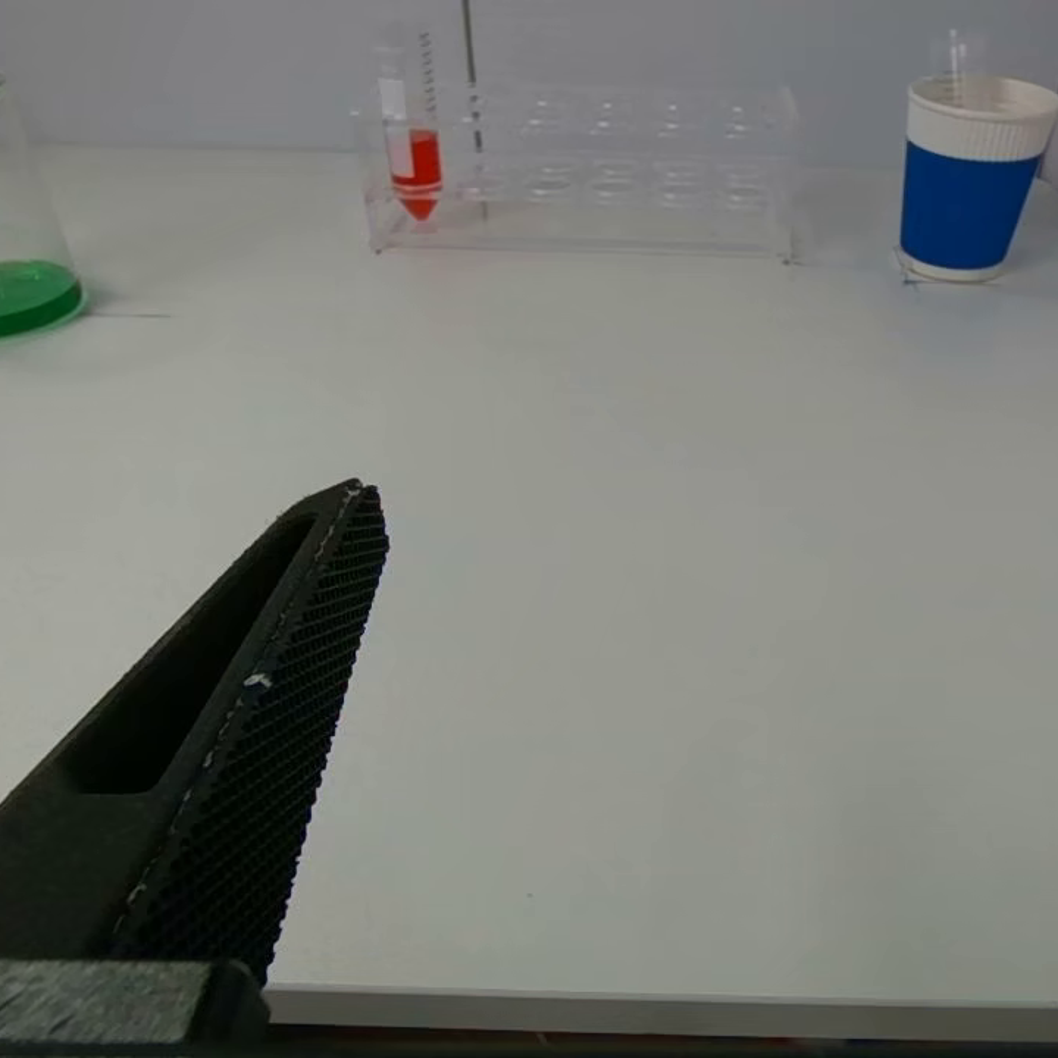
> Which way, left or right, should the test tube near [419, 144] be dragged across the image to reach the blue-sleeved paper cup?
Right.
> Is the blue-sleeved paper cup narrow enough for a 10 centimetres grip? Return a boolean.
True
